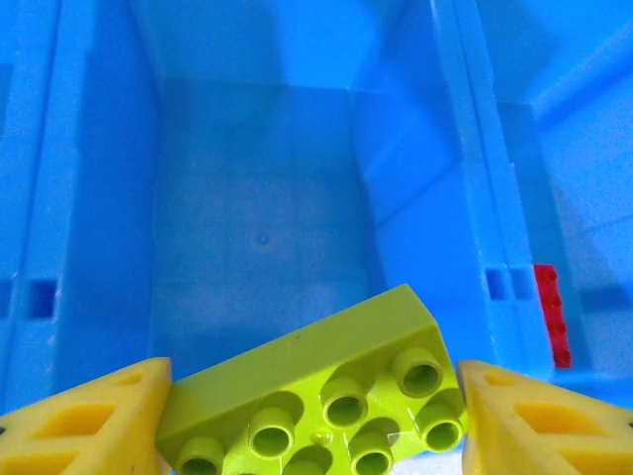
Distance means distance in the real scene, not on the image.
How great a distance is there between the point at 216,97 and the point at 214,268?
11.4cm

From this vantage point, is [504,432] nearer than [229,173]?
Yes

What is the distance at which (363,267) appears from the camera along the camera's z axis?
239 mm

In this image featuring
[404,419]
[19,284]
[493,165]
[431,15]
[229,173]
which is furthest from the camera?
[229,173]

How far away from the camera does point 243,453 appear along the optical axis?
0.080 m

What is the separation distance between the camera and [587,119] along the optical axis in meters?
0.264

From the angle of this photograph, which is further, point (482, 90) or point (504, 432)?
point (482, 90)

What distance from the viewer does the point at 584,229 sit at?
265mm

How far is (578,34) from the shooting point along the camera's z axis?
9.26 inches

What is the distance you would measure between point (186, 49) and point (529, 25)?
0.205 meters

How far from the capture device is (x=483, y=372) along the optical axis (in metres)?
0.083

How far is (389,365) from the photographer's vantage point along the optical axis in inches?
3.13

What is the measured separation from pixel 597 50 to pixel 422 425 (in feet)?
0.909

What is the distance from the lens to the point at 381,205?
0.749ft

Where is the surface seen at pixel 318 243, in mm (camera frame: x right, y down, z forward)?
(5, 3, 239)

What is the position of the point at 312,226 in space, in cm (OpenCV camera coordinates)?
(0.1, -0.8, 24.2)

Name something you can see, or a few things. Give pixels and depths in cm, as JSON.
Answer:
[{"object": "lime-green lego", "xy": [316, 391], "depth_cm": 7.9}]
